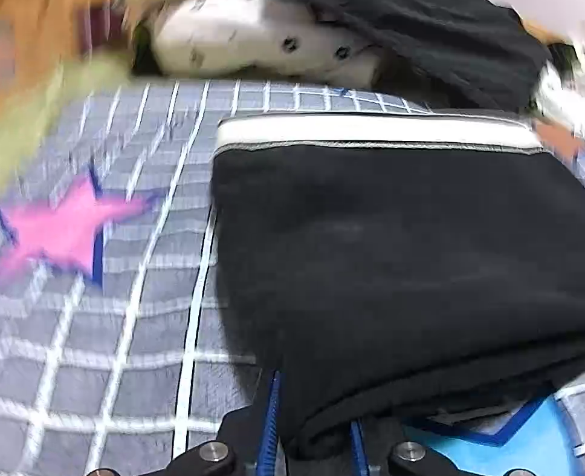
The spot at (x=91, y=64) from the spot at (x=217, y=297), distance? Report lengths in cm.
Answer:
About 89.1 cm
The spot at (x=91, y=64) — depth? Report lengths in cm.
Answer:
About 78.9 cm
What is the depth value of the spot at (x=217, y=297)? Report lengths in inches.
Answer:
About 8.6 in
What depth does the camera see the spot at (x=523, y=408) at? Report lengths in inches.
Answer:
About 6.2 in
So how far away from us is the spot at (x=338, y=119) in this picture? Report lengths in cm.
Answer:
About 30.7 cm
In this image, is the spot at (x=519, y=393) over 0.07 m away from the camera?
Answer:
Yes
